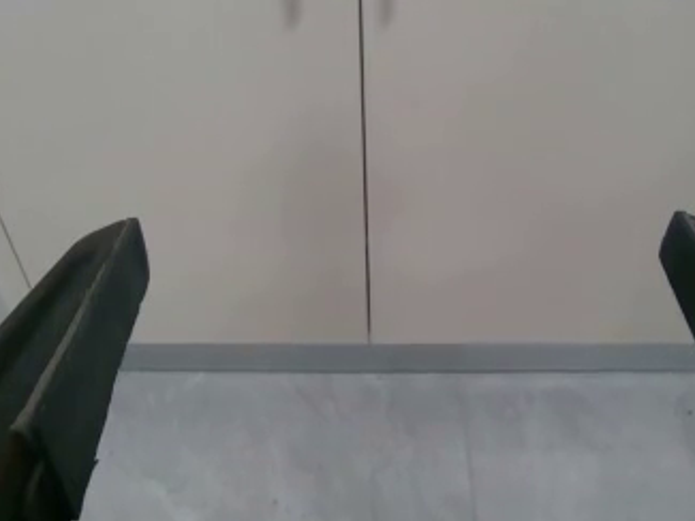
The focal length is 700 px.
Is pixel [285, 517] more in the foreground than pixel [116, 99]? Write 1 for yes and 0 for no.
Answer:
0
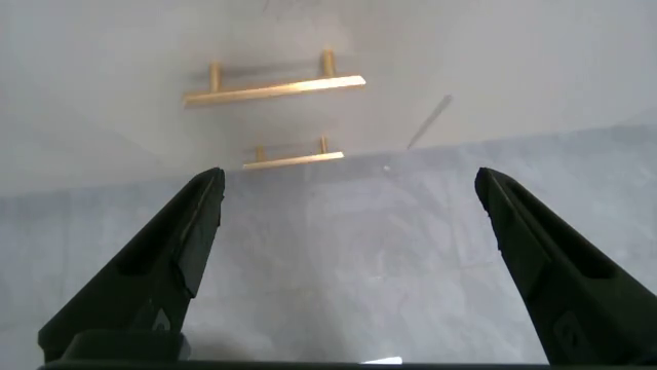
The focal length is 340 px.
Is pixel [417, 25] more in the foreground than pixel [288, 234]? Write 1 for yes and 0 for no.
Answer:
1
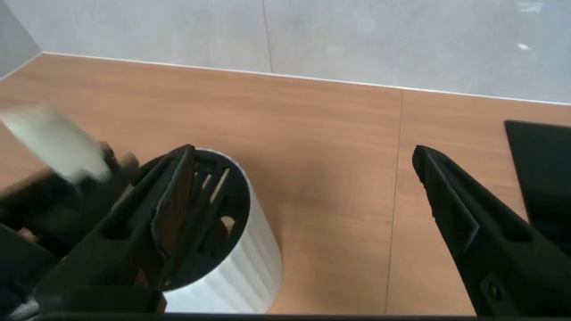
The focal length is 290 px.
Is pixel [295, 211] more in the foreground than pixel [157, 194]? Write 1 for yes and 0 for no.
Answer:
0
